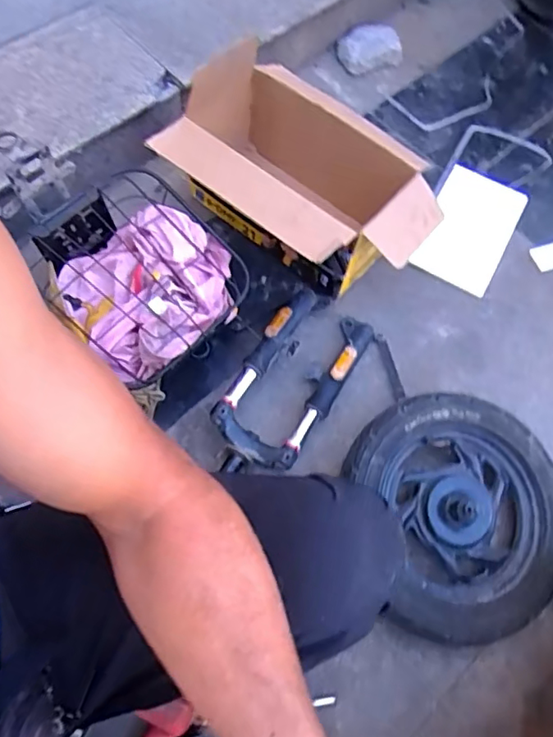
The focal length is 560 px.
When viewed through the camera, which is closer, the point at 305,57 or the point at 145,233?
the point at 145,233

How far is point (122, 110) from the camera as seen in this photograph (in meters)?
1.066

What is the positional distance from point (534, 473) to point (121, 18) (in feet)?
3.833

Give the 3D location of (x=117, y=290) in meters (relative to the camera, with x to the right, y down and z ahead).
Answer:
(-0.249, -0.124, 0.881)

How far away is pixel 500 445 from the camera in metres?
0.905

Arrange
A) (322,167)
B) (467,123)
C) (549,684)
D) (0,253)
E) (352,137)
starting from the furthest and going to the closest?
(467,123)
(322,167)
(352,137)
(549,684)
(0,253)

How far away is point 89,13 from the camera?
3.667 feet

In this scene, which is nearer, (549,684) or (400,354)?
(549,684)

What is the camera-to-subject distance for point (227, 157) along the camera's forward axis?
0.935 meters

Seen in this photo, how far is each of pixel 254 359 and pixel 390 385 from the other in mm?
266

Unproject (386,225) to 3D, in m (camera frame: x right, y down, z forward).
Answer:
(0.184, -0.239, 0.915)

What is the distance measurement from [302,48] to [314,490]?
1211 millimetres

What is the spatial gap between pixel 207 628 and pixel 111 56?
1.132 m

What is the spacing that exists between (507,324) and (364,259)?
314 mm

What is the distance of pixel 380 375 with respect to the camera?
1036mm

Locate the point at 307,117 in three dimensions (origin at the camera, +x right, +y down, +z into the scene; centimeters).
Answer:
(6.0, -49.2, 107.8)

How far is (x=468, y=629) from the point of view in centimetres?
80.2

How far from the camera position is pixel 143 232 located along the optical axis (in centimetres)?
90.2

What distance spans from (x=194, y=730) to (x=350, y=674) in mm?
237

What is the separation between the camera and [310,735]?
1.143ft

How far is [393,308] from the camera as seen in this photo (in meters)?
1.100

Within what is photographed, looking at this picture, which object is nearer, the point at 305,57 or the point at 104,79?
the point at 104,79

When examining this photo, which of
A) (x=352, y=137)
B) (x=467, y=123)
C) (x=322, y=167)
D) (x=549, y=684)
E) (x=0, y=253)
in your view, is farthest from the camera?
(x=467, y=123)
